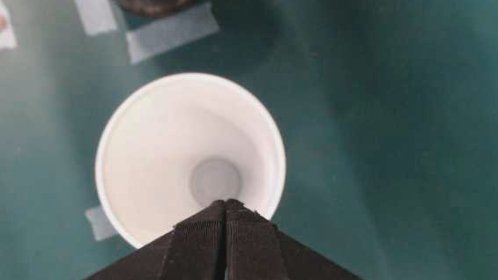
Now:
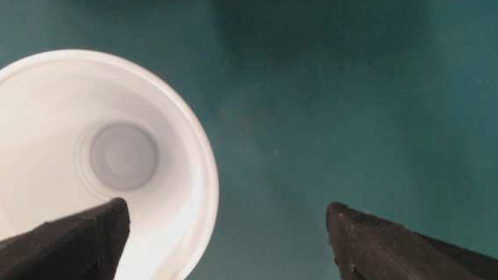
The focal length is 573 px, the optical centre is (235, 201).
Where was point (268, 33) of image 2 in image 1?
[326, 89]
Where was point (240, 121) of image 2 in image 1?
[306, 154]
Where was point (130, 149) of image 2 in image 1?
[221, 176]
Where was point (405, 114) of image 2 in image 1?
[440, 147]
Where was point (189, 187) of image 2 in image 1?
[266, 187]
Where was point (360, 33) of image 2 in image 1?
[397, 86]
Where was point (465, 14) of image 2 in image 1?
[481, 69]
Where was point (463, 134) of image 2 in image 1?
[490, 161]
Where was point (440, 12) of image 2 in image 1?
[460, 68]
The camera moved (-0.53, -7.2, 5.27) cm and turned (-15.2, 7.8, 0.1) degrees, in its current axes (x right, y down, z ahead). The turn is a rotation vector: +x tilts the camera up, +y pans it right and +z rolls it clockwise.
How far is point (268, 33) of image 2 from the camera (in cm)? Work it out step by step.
Same point in image 1: (326, 89)
Lens distortion: small
Corrected for the turn = (326, 89) rotated by (15.2, -7.8, -0.1) degrees = (251, -79)
Parallax in y = -79 − 33 = -112 px
Pixels from centre = -79 − 201 = -280 px
Depth = (focal length × move down − pixels from centre × move ahead) / parallax = (573 × (-7.2) − (-280) × 5.27) / (-112) = (-4125.6 − (-1475.6)) / (-112) = -2650 / (-112) = 23.7 cm
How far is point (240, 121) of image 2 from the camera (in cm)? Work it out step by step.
Same point in image 1: (306, 154)
Lens distortion: small
Corrected for the turn = (306, 154) rotated by (15.2, -7.8, -0.1) degrees = (229, -6)
Parallax in y = -6 − 121 = -127 px
Pixels from centre = -6 − 201 = -207 px
Depth = (focal length × move down − pixels from centre × move ahead) / parallax = (573 × (-7.2) − (-207) × 5.27) / (-127) = (-4125.6 − (-1090.89)) / (-127) = -3034.71 / (-127) = 23.9 cm
